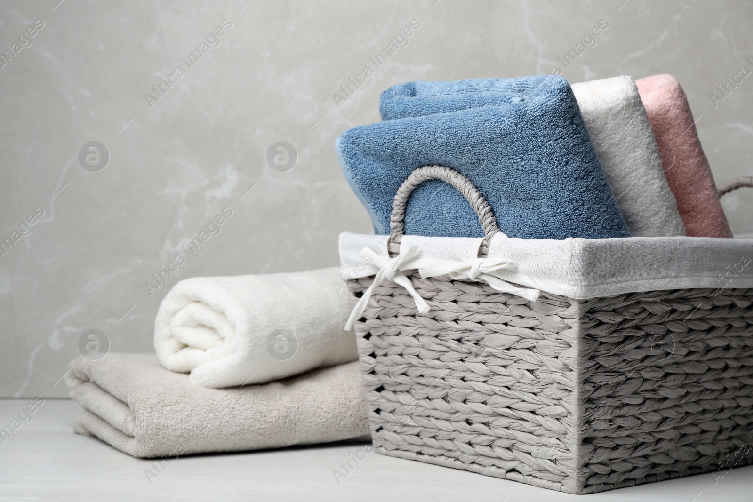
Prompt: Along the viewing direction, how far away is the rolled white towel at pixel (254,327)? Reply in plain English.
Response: The photo places the rolled white towel at pixel (254,327) at a depth of 98.3 centimetres.

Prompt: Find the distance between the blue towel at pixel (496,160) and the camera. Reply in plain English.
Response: The camera is separated from the blue towel at pixel (496,160) by 87.2 centimetres.

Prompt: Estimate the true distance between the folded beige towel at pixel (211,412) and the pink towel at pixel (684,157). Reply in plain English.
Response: The actual distance between the folded beige towel at pixel (211,412) and the pink towel at pixel (684,157) is close to 51.3 centimetres.

